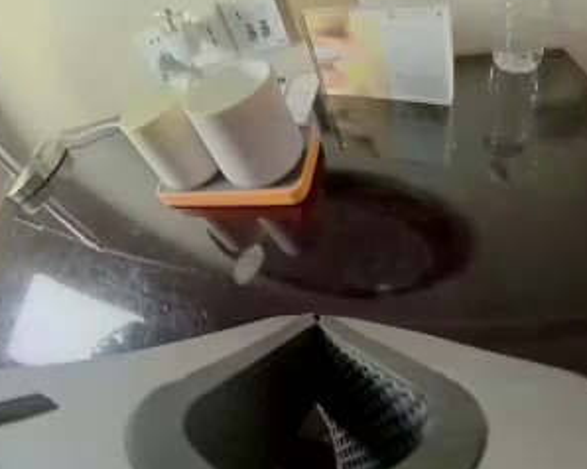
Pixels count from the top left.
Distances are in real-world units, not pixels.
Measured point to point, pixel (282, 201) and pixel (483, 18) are 34.4 centimetres apart.
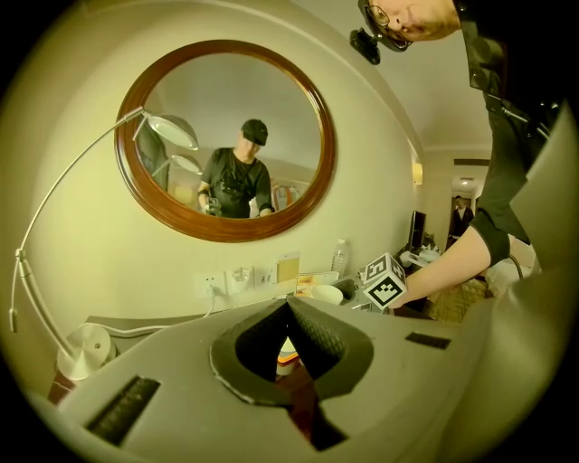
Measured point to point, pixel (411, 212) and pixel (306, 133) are 199.2 centimetres apart.
